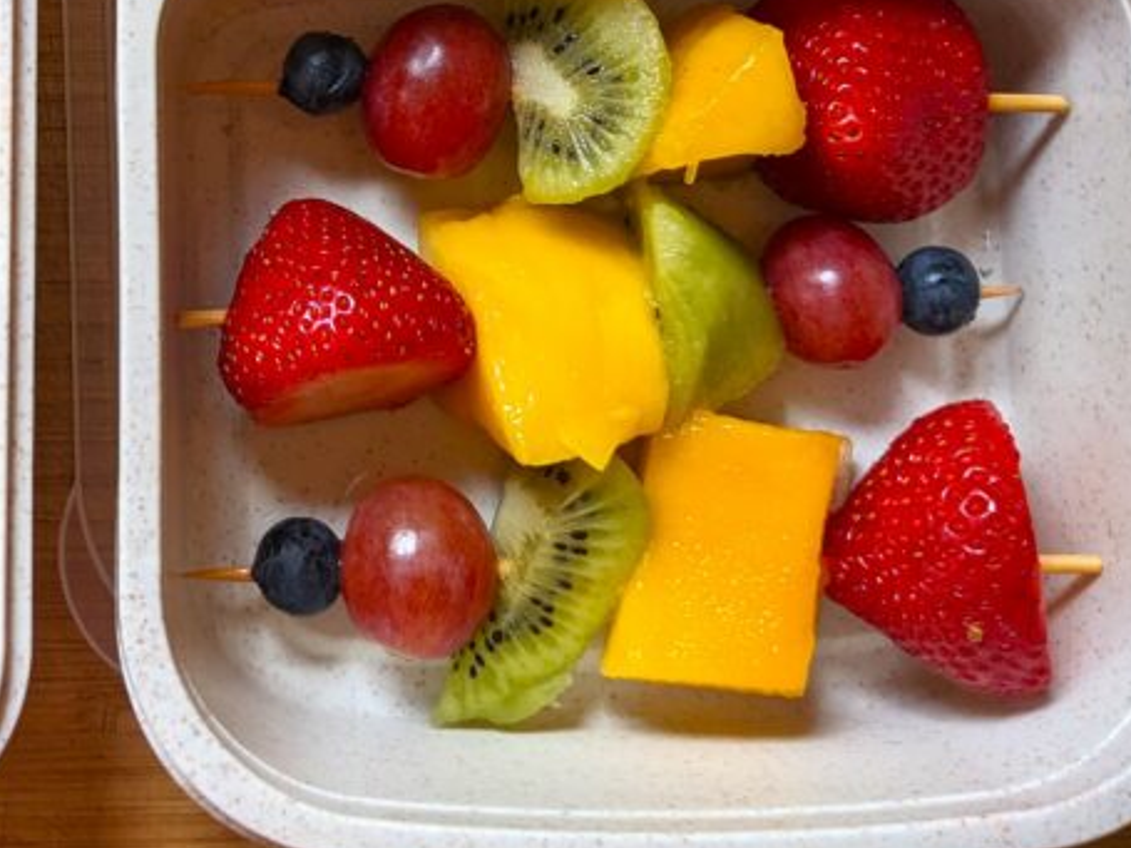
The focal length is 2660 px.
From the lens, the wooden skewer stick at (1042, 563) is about 15.7 inches away.
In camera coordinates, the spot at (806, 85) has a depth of 16.2 inches.
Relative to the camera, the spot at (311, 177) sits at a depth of 16.8 inches.
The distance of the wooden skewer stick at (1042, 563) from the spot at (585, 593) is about 2.7 inches.
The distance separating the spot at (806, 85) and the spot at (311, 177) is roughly 3.1 inches.
